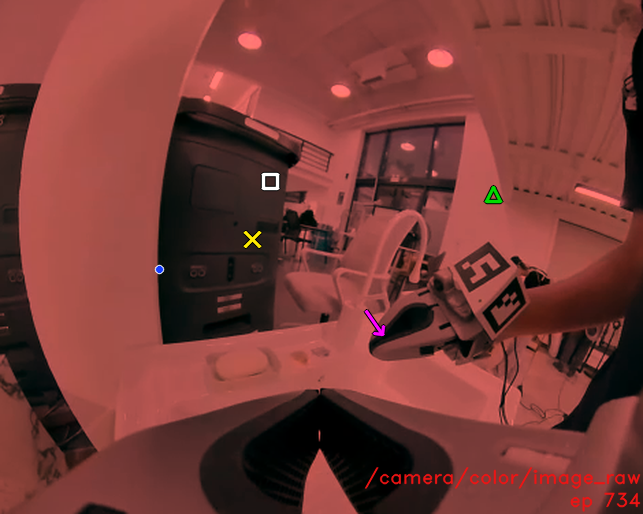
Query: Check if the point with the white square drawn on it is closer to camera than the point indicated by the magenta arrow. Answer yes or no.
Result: no
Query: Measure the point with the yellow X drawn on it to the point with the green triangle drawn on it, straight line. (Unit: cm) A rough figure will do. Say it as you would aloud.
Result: five hundred twenty-one centimetres
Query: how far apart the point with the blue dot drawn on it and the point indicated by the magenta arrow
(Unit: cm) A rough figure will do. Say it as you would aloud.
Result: sixty centimetres
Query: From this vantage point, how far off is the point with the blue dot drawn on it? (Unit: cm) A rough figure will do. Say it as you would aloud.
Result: fifty centimetres
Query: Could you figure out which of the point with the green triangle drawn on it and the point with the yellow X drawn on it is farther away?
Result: the point with the green triangle drawn on it
